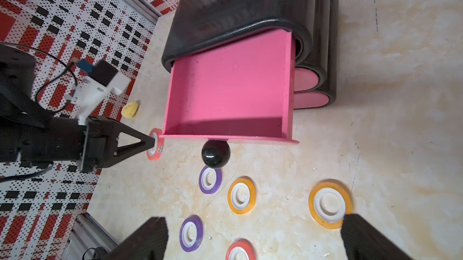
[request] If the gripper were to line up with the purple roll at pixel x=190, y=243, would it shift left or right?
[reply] Left
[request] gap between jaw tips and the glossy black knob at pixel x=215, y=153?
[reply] Roughly 11.4cm
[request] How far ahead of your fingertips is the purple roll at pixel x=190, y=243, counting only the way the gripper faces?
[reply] Roughly 16.4cm
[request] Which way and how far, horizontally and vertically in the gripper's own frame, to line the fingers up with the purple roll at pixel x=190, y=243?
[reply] 11.7cm left; 26.6cm down
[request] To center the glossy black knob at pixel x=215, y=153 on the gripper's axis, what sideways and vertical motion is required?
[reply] 4.0cm left; 2.9cm down
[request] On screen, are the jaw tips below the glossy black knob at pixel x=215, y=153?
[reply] Yes
